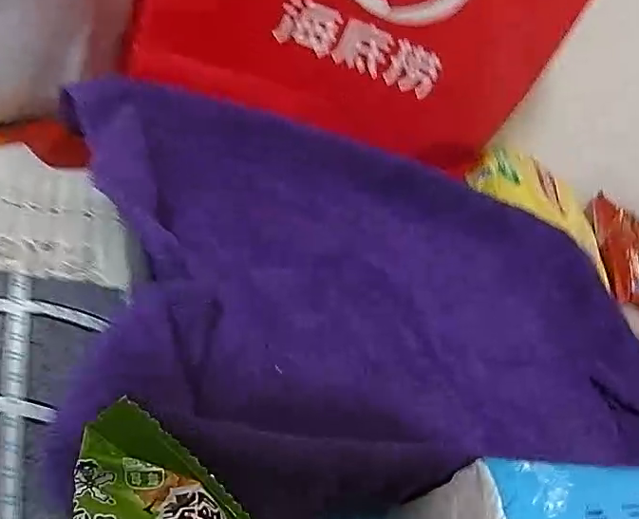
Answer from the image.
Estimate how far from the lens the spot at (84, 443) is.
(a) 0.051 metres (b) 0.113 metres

b

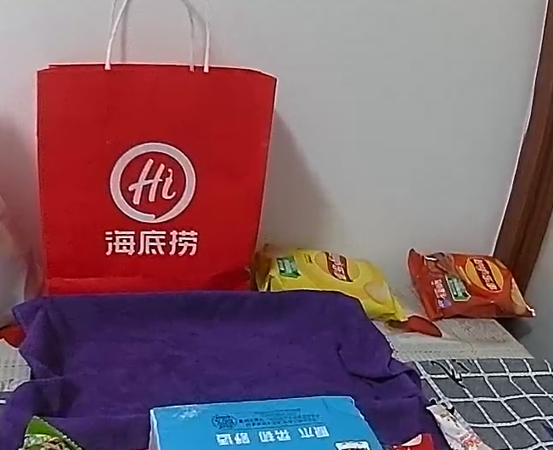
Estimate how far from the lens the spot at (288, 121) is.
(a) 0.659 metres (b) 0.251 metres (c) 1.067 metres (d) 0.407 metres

a

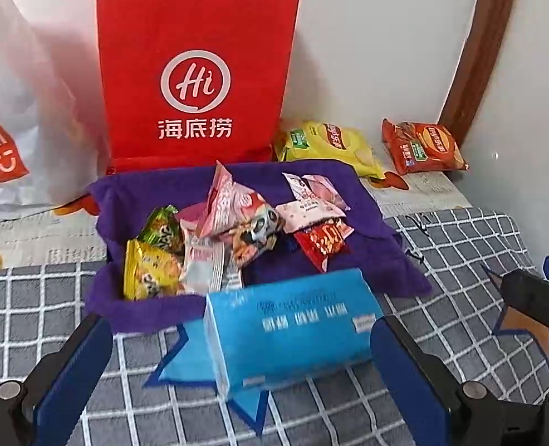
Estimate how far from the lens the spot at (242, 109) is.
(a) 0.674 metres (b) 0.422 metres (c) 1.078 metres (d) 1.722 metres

b

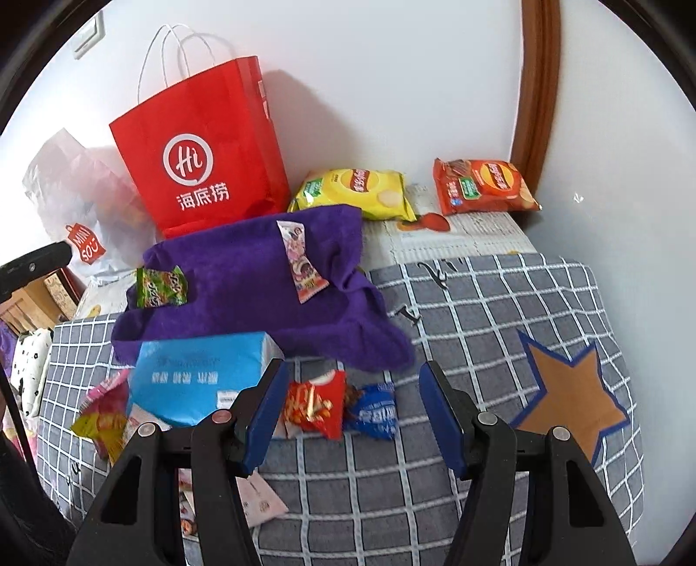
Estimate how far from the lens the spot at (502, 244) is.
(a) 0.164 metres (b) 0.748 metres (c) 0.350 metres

c

